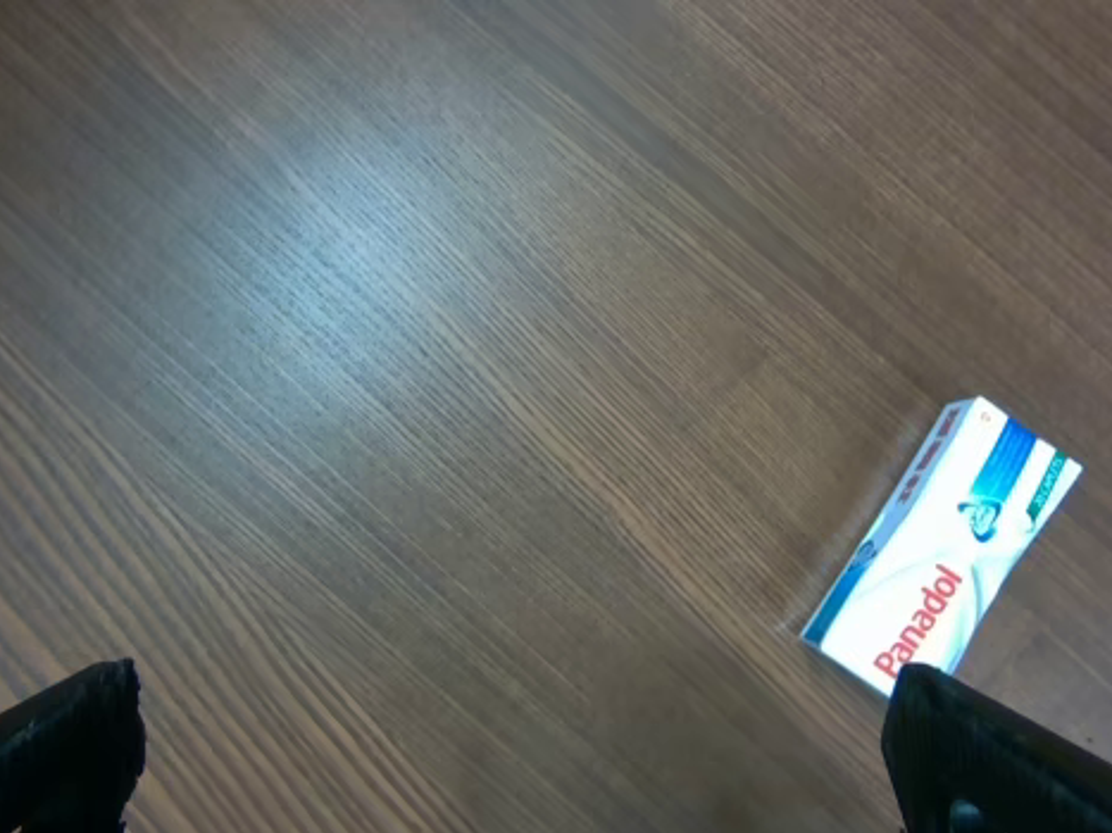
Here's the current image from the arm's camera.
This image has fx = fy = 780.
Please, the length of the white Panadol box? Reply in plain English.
Around 11.9 cm long.

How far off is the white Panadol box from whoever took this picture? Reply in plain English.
About 30.0 cm from the camera.

